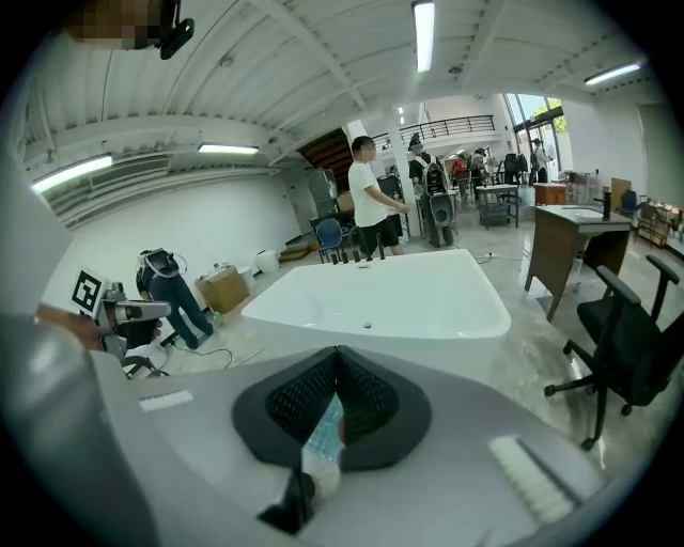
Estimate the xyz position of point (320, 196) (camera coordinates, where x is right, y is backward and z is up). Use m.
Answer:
(-0.421, -3.811, 1.870)

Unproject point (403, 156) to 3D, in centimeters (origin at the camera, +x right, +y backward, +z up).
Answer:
(125.9, -256.5, 217.0)

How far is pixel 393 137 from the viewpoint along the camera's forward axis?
2469 mm

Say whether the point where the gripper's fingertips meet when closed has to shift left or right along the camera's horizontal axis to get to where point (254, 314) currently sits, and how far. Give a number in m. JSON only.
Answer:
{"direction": "left", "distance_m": 0.565}

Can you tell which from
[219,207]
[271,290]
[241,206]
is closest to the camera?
[271,290]

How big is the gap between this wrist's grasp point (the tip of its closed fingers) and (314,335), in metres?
0.685

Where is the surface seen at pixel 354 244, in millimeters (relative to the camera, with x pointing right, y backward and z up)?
(398, -3682, 620)

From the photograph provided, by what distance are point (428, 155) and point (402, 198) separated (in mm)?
1189

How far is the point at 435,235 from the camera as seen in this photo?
2295 mm

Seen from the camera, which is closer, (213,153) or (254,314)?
(254,314)

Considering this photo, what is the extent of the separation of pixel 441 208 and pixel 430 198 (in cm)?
22.8

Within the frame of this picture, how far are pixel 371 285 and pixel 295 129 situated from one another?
12.499ft

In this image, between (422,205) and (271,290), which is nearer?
(271,290)

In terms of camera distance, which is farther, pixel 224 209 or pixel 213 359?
pixel 224 209

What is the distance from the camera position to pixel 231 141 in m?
2.221

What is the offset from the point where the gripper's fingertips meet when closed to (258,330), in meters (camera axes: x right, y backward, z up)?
(-0.540, -0.915, -0.362)

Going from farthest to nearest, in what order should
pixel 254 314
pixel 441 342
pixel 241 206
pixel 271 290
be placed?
pixel 241 206, pixel 271 290, pixel 254 314, pixel 441 342

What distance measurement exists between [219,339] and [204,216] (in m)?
2.658

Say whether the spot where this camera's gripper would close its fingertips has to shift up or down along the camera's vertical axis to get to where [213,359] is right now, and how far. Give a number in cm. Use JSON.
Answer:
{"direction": "down", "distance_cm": 95.5}

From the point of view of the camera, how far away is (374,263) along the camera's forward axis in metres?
1.170

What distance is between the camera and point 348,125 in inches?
112.40

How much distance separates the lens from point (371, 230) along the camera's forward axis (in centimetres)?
169.4

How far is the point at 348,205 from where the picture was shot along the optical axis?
3.429m

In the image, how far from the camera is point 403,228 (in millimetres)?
2756

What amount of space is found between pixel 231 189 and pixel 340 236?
3104mm

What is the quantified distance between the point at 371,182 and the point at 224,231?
3442 millimetres

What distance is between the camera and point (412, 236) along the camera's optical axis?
3.115 m
